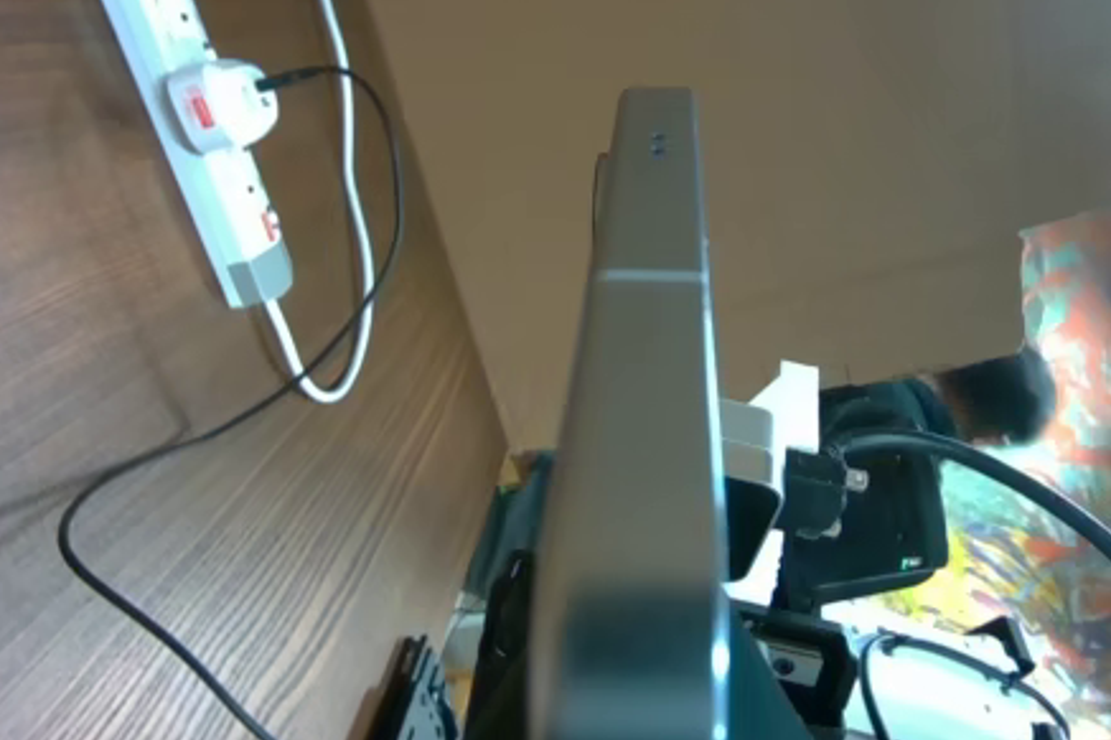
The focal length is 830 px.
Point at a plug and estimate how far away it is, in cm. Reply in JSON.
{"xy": [227, 113], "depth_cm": 46.6}
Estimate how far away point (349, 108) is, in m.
0.725
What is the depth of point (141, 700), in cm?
39.8
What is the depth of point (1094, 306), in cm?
256.1
